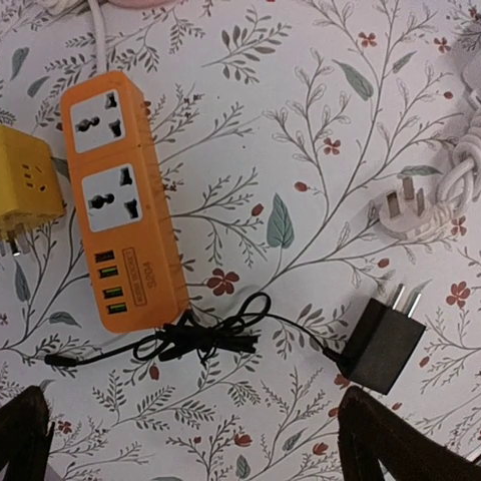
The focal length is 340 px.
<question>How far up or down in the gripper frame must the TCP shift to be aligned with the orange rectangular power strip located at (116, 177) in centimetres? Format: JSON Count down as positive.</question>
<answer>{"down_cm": -3.6}</answer>
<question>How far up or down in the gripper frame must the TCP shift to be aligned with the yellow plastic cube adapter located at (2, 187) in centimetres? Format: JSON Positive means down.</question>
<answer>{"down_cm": -3.7}</answer>
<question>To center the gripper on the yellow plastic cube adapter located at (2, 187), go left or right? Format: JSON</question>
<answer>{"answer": "left"}</answer>
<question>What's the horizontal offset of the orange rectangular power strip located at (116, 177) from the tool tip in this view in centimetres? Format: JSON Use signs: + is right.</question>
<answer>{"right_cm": -4.4}</answer>
